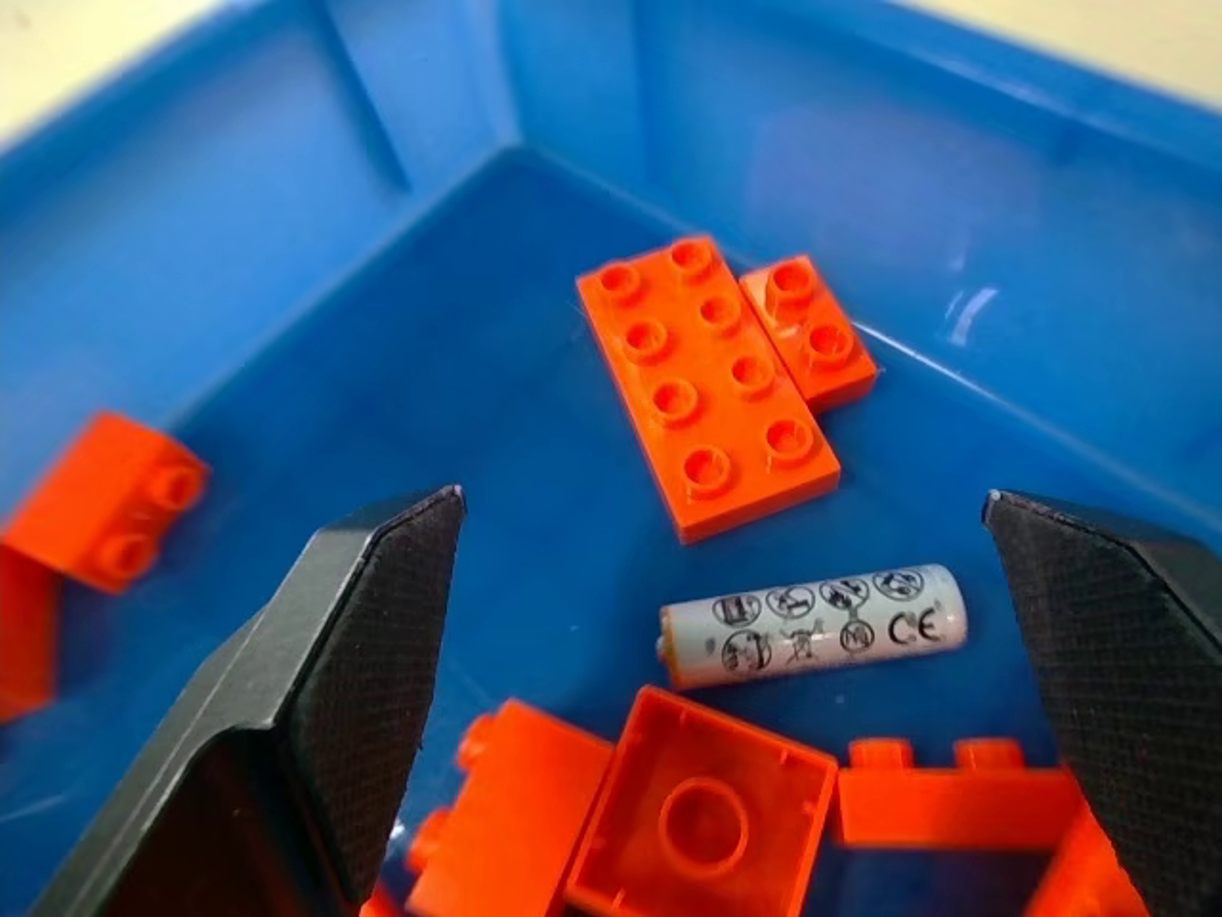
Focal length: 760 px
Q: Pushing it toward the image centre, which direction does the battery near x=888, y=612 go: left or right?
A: left
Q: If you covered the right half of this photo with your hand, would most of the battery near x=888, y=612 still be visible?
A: no
